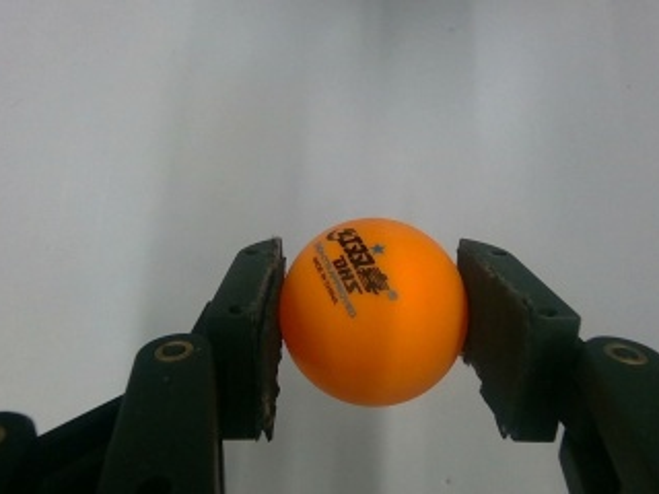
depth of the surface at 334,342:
7.5 cm
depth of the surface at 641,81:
18.2 cm
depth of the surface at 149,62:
22.6 cm
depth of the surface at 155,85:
22.2 cm
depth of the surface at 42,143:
22.4 cm
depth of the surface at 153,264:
19.8 cm
